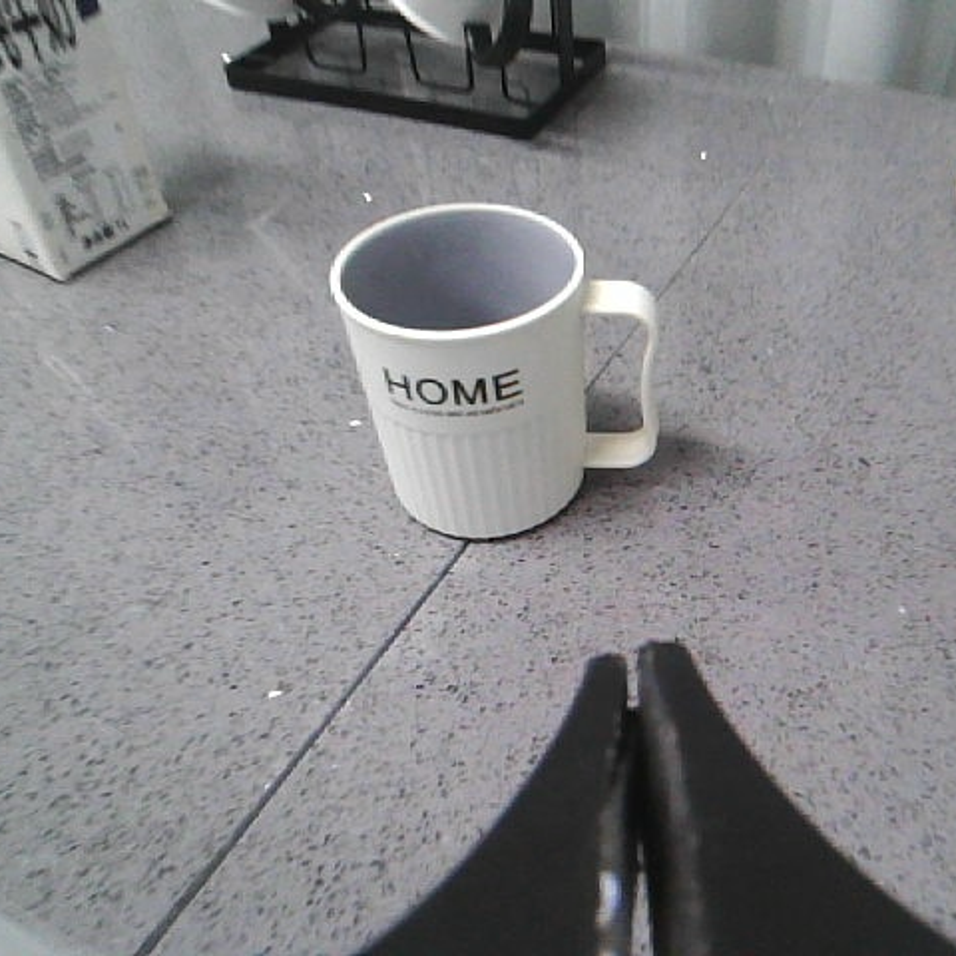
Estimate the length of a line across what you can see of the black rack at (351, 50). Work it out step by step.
Real size: about 25.1 cm
Opposite edges: (226, 69), (602, 69)
Size in pixels = 602 - 226 = 376 px
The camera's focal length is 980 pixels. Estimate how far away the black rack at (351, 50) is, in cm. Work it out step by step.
Depth = focal length * real size / size in pixels = 980 * 25.1 / 376 = 65.4 cm
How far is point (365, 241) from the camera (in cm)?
33.4
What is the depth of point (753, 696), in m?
0.316
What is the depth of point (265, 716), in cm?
31.2
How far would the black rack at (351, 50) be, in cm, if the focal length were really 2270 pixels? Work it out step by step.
Depth = focal length * real size / size in pixels = 2270 * 25.1 / 376 = 151.5 cm
